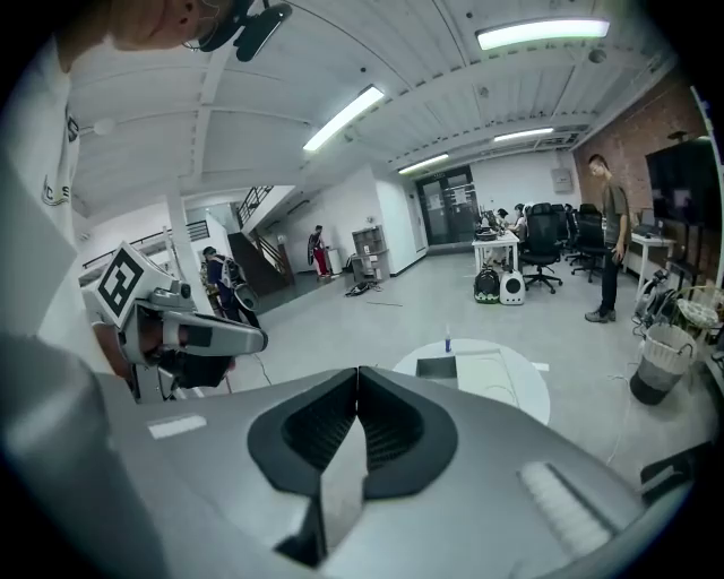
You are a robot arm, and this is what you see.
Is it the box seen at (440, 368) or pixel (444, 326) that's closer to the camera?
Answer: the box seen at (440, 368)
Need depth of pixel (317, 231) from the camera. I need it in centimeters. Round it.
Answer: 451 centimeters
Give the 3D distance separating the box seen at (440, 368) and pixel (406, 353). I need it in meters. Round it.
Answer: 1.14 meters
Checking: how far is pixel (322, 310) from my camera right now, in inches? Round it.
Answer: 123 inches
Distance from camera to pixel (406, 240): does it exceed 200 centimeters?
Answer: yep
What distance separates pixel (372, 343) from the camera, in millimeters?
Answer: 1838 millimeters
